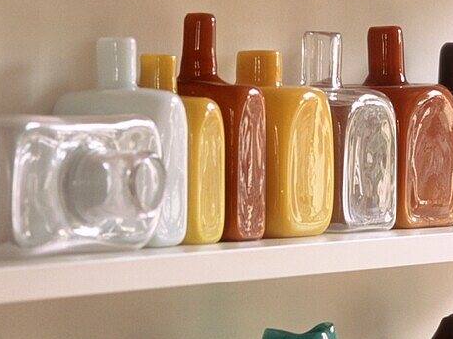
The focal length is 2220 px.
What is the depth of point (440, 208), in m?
2.276
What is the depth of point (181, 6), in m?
2.218
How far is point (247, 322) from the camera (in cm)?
229.3
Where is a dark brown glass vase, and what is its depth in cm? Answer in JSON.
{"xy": [235, 126], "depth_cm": 209.5}
